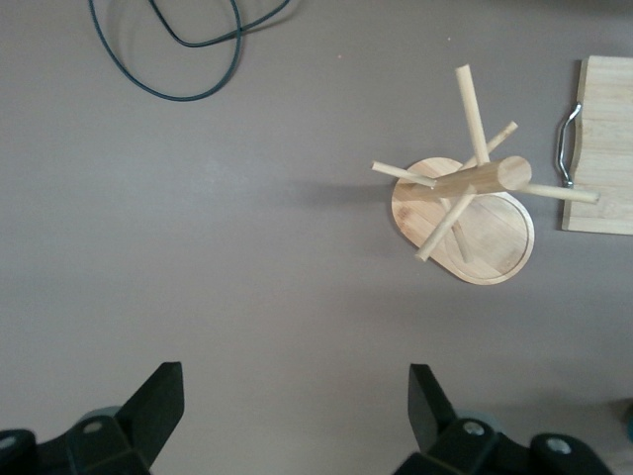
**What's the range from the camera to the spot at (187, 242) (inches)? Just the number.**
22

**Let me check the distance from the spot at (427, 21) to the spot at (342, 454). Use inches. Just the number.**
26

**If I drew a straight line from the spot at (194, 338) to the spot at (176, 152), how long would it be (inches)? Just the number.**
11

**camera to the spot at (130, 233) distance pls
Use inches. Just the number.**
23

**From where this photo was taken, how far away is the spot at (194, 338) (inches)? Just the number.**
23

